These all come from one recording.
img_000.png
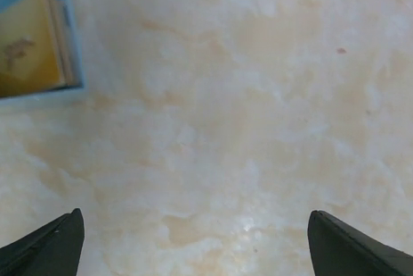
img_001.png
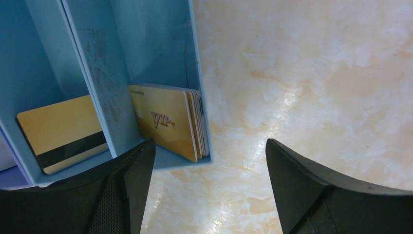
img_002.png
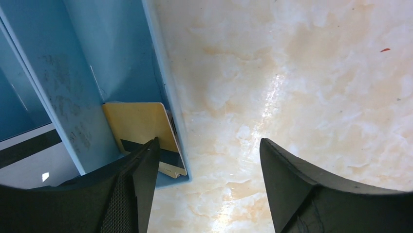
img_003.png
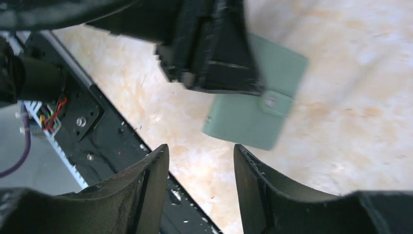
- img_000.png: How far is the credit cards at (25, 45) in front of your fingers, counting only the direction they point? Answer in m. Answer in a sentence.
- The forward distance from the fingertips along the tool axis to the credit cards at (25, 45) is 0.131 m.
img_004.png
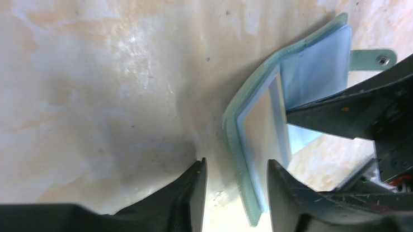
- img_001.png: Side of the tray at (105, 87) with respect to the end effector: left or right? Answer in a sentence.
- Relative to my fingers, the tray at (105, 87) is on my left.
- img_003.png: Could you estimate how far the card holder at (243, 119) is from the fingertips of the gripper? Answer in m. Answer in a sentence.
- The Euclidean distance from the gripper fingertips to the card holder at (243, 119) is 0.079 m.
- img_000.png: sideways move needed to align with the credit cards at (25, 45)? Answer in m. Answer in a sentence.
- The sideways correction needed to align the end effector with the credit cards at (25, 45) is 0.106 m to the left.
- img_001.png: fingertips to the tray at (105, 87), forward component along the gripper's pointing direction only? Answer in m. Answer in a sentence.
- The approach-axis offset between the TCP and the tray at (105, 87) is 0.034 m.
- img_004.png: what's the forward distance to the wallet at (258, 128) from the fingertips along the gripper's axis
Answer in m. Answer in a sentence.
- The wallet at (258, 128) lies ahead of the gripper tips, along the gripper axis, by 0.019 m.
